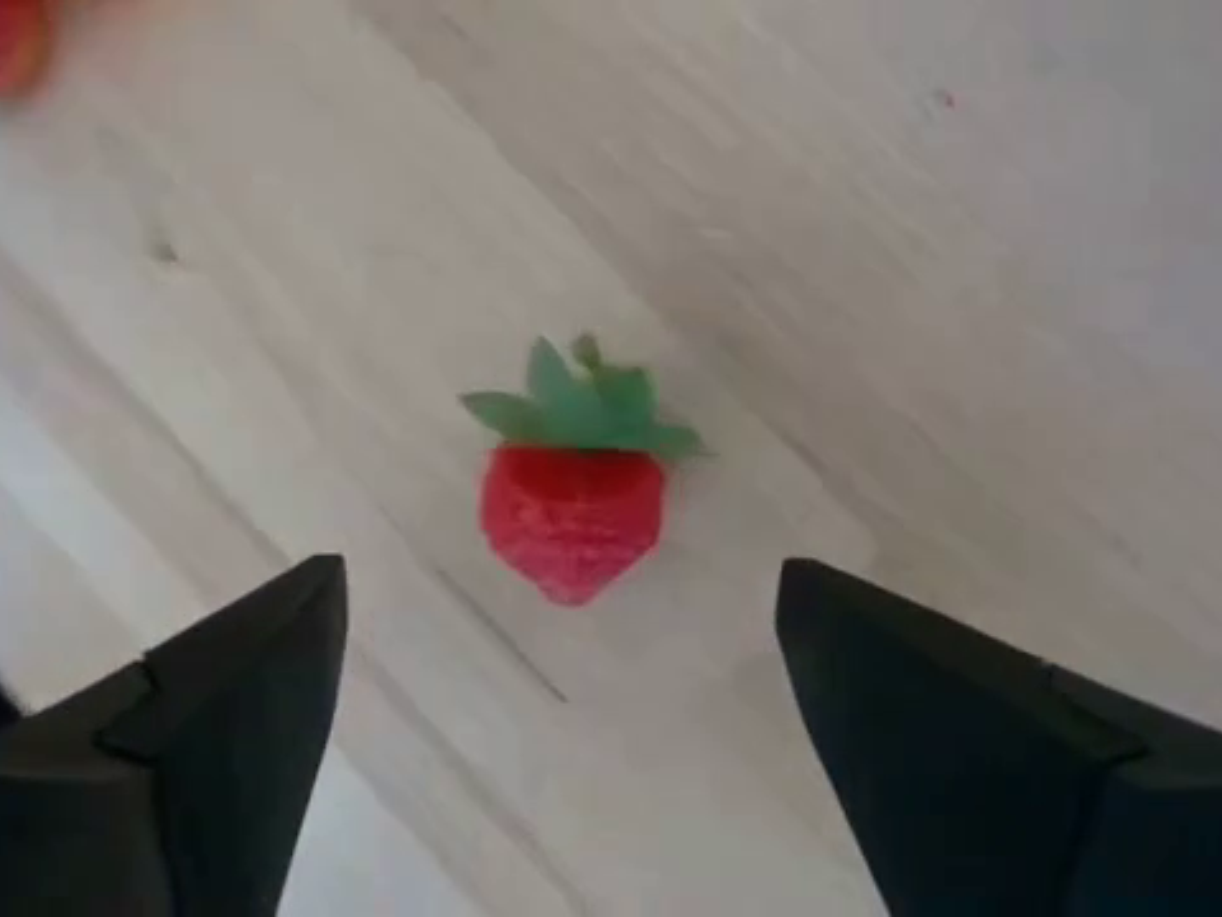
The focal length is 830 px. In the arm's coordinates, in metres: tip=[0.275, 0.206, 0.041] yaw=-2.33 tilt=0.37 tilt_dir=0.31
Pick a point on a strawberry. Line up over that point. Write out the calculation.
Strawberry: at (571, 490)
Where the gripper would land: (616, 534)
Error right in the image ≈ -0.008 m
Error up in the image ≈ 0.007 m
Image right, in the arm's axes = (cos(yaw), sin(yaw)) = (cos(-2.33), sin(-2.33)) = (-0.688, -0.725)
Image up, in the arm's axes = (-sin(yaw), cos(yaw)) = (0.725, -0.688)
Move = error right × image right + error up × image up = -0.008 × (-0.688, -0.725) + 0.007 × (0.725, -0.688) = (0.011, 0.001) m
Goal = tip + move = (0.275, 0.206) + (0.011, 0.001) = (0.286, 0.207) m
Length of the move = √(0.011² + 0.001²) = 0.011 m
Lined up before the move (within 0.02 m)? 0.011 < 0.02, so yes
